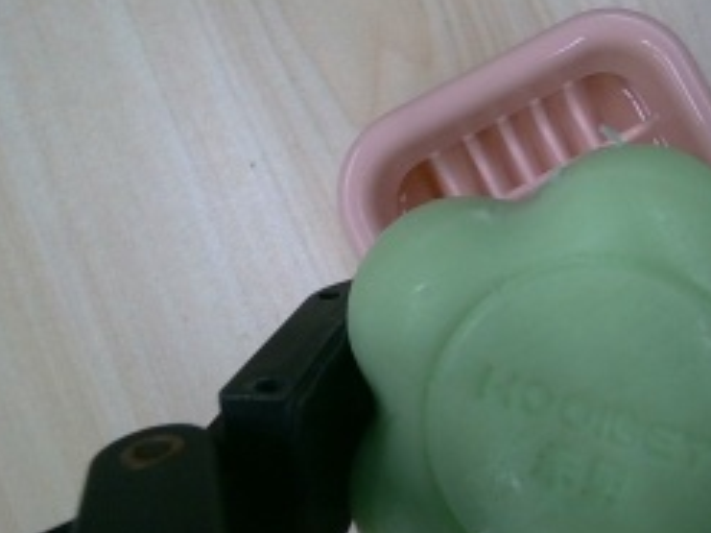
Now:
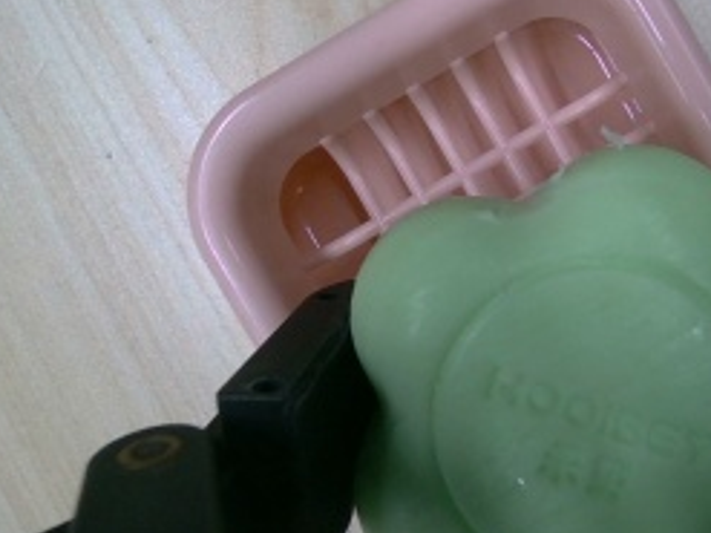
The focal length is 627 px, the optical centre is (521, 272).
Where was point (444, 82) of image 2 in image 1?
[522, 117]
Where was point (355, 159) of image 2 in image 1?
[452, 171]
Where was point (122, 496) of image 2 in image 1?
on the gripper
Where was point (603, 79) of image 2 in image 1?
[638, 120]
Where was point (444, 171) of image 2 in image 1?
[518, 182]
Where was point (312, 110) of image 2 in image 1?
[434, 130]
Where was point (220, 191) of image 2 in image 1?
[365, 184]
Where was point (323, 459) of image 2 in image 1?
on the gripper
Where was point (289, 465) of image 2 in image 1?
on the gripper
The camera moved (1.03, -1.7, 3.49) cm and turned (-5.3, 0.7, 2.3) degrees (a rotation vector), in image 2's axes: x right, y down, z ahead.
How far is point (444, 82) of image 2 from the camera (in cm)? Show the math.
In image 1: (522, 117)
Lens distortion: small
Corrected for the turn = (522, 117) rotated by (5.3, -0.7, -2.3) degrees = (507, 54)
Parallax in x = 507 - 444 = 63 px
Pixels from centre = 507 - 521 = -14 px
Depth = (focal length * move right - pixels from centre * move ahead) / parallax = (627 * 1.03 - (-14) * 3.49) / 63 = (645.81 - (-48.86)) / 63 = 694.67 / 63 = 11.0 cm
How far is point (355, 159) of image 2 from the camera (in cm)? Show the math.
In image 1: (452, 171)
Lens distortion: small
Corrected for the turn = (452, 171) rotated by (5.3, -0.7, -2.3) degrees = (438, 113)
Parallax in x = 438 - 355 = 83 px
Pixels from centre = 438 - 521 = -83 px
Depth = (focal length * move right - pixels from centre * move ahead) / parallax = (627 * 1.03 - (-83) * 3.49) / 83 = (645.81 - (-289.67)) / 83 = 935.48 / 83 = 11.3 cm
